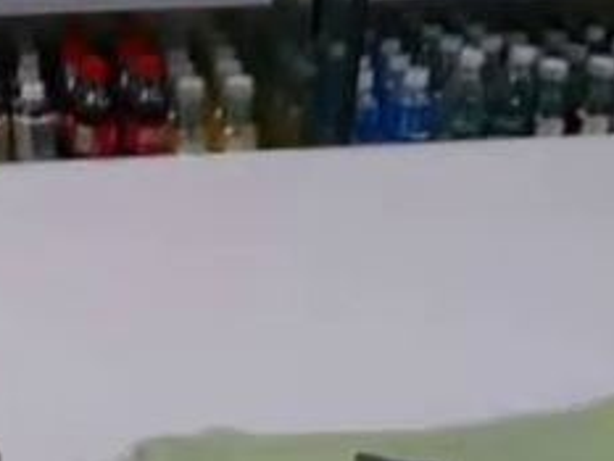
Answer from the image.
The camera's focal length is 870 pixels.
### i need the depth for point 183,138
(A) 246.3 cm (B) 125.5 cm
B

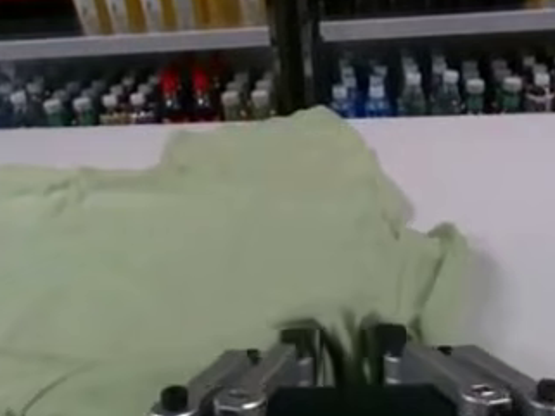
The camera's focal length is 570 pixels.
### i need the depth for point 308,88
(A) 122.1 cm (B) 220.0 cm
A

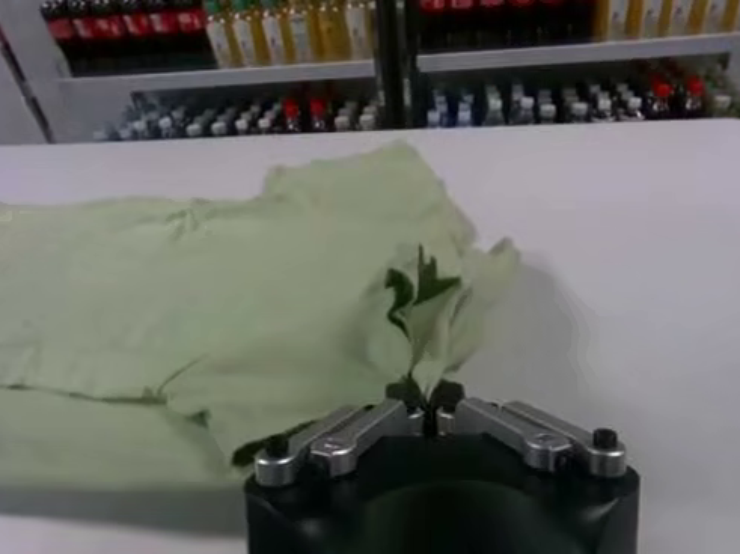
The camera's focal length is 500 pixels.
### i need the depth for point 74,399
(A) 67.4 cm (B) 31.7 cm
B

